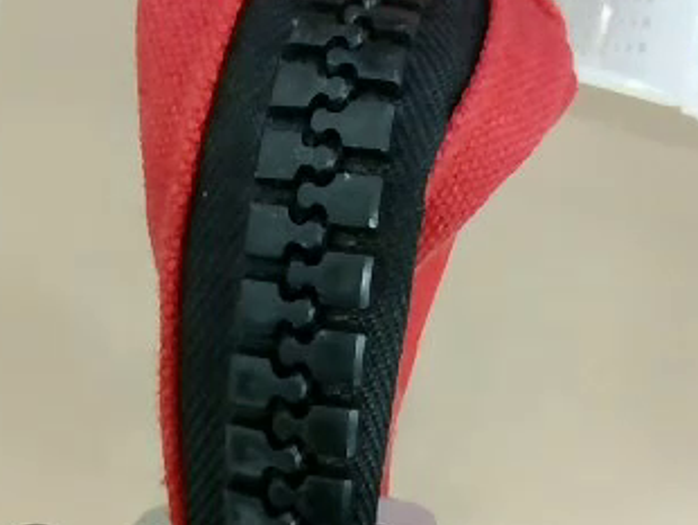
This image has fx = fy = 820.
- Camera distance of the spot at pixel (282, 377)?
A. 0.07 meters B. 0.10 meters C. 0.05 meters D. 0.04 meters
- A
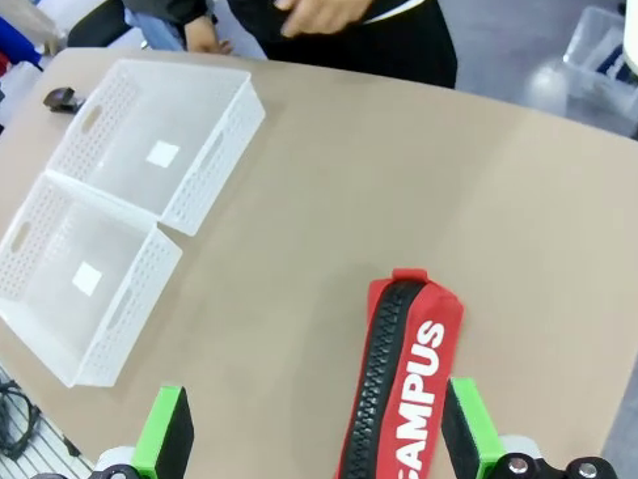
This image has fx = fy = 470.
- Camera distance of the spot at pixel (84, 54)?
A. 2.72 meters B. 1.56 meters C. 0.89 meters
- C
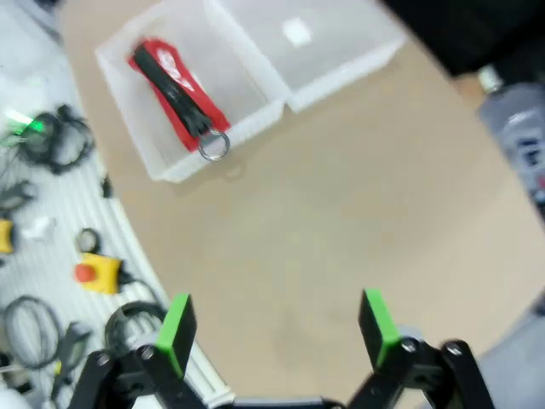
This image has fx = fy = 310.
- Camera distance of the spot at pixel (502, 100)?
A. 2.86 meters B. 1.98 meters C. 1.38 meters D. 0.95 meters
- C
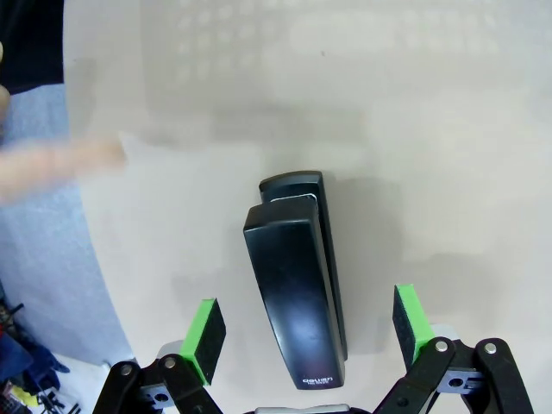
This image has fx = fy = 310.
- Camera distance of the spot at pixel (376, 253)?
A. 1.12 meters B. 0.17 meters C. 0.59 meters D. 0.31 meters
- B
